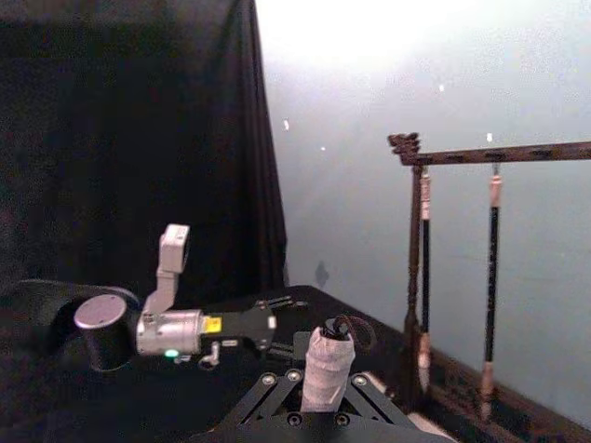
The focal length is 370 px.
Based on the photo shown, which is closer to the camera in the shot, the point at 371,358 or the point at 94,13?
the point at 371,358

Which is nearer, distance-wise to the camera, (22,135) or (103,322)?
(103,322)

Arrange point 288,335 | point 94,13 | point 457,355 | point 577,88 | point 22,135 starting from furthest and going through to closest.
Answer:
point 94,13 > point 22,135 > point 288,335 > point 457,355 > point 577,88

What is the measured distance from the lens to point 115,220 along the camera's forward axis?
936 mm

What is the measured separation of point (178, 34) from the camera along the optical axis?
98.4cm

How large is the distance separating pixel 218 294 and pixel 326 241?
392 mm

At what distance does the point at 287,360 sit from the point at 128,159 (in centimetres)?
72.2

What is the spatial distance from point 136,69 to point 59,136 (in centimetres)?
25.4

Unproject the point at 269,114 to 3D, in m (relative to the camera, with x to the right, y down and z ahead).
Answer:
(-0.079, -0.328, 1.119)

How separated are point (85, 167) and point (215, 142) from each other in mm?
345

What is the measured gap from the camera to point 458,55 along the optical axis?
21.02 inches

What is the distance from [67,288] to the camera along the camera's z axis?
49.2 centimetres

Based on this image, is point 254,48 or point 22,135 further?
point 254,48

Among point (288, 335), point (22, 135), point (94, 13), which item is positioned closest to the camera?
point (288, 335)

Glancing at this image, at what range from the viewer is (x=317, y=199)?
943 mm

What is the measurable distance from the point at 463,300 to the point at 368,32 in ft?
1.69

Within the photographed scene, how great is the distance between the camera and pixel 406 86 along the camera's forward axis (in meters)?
0.63

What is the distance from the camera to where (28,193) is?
32.79 inches

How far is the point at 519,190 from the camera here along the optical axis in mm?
482

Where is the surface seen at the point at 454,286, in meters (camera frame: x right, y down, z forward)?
(0.260, 0.106, 0.598)

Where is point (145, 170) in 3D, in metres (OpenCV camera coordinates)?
(-0.396, -0.134, 0.965)

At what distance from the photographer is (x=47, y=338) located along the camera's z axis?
0.45m

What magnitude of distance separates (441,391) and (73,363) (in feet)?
2.09
